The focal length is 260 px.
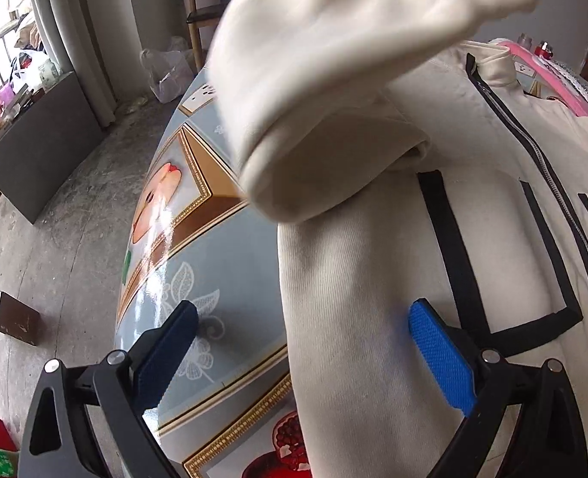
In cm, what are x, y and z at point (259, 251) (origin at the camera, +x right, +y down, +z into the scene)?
(-1.8, 0.6, 13.5)

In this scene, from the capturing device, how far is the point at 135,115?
105.0 cm

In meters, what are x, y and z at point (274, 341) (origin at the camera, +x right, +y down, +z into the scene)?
(-0.009, 0.046, 0.112)

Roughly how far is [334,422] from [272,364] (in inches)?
1.50

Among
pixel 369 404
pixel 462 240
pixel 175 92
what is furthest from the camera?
pixel 175 92

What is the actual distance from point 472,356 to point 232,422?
9.7 cm

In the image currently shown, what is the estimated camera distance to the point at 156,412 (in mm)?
94

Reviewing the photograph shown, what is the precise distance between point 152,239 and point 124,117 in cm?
135.1

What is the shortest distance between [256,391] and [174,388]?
4.0 cm

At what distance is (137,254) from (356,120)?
159mm

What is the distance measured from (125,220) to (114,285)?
22.7 cm

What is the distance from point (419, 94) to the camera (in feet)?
0.71

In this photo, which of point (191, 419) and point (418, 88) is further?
point (418, 88)

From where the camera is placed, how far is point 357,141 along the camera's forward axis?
12.8cm

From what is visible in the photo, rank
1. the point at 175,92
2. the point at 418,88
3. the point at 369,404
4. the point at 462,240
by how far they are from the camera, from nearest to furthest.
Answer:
the point at 369,404 → the point at 462,240 → the point at 418,88 → the point at 175,92

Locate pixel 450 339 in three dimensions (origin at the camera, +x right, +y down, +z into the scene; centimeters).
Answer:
(5.2, 3.5, 7.4)

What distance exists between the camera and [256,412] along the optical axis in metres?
0.10

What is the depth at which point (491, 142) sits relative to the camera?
0.597ft

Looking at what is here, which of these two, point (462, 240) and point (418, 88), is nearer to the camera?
point (462, 240)

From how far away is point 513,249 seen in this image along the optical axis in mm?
112

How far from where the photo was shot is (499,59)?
0.778ft

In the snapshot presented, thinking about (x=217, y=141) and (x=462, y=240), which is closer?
(x=462, y=240)

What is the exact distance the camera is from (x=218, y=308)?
4.71 inches
